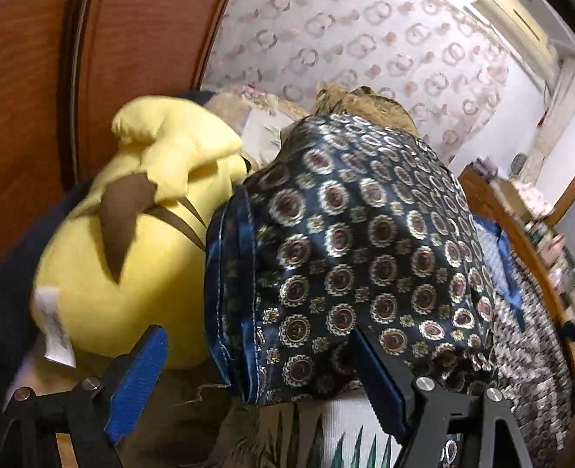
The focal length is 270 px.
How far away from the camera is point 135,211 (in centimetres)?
19.3

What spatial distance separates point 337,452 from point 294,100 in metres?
2.006

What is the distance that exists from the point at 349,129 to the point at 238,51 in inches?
75.26

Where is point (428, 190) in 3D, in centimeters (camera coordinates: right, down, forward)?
(9.5, -3.1, 16.2)

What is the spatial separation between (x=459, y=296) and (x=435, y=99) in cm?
208.7

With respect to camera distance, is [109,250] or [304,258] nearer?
[304,258]

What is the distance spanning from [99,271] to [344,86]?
1947mm

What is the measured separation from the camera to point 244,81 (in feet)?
5.690

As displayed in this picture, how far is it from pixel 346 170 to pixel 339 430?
0.396ft

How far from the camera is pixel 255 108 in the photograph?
3.130 ft

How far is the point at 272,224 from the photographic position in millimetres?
108

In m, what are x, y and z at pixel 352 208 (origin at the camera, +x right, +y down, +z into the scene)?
(0.030, -0.012, 0.122)

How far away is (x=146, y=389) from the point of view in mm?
75

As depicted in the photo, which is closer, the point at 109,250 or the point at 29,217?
the point at 109,250

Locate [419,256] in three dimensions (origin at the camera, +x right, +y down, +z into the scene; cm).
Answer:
(6.7, 1.0, 12.4)

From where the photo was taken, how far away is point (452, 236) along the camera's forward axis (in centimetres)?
14.1

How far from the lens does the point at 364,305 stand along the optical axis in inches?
4.70

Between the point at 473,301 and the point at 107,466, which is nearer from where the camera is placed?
the point at 107,466

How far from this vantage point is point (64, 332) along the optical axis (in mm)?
153

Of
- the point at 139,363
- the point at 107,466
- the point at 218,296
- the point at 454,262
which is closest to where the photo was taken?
the point at 107,466

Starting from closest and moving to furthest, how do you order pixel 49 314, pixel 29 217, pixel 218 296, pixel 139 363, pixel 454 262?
pixel 139 363, pixel 218 296, pixel 454 262, pixel 49 314, pixel 29 217

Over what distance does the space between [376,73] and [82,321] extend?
204.5 cm

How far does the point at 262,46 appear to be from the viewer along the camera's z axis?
61.36 inches
